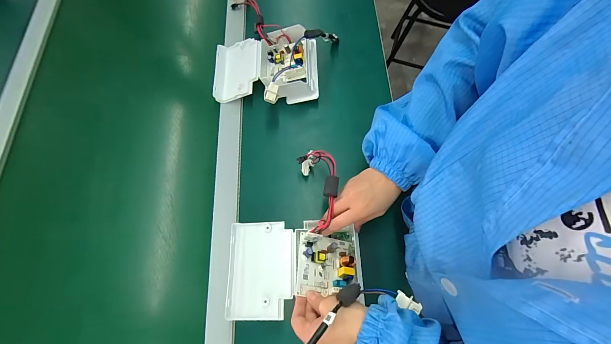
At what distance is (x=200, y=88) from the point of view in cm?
150.5

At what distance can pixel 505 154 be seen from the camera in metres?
0.216

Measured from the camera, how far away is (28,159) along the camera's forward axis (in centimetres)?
90.2

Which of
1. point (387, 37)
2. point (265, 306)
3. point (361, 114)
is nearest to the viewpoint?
point (265, 306)

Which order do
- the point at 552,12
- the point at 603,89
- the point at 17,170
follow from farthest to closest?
the point at 17,170, the point at 552,12, the point at 603,89

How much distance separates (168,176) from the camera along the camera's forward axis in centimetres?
51.4

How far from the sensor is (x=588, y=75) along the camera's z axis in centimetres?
17.7

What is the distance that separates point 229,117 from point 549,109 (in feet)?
1.547

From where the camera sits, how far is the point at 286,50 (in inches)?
21.46

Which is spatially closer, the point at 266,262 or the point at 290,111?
the point at 266,262

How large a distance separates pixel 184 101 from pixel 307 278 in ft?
4.466

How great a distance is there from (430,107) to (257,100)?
308 mm

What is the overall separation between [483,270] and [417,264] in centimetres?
15.1

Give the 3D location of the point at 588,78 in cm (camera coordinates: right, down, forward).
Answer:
(17.9, -5.9, 17.7)

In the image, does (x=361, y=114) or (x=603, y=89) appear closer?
(x=603, y=89)

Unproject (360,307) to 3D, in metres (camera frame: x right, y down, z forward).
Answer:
(0.061, 0.149, 0.310)

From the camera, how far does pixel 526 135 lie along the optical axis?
203 millimetres

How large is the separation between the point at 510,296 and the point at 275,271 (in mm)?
284

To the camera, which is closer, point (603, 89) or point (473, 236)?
point (603, 89)

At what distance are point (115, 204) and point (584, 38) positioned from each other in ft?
4.652

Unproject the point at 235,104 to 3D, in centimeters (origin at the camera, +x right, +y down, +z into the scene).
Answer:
(-13.3, -12.9, 53.3)

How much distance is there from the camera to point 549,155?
184mm

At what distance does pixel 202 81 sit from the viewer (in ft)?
4.945
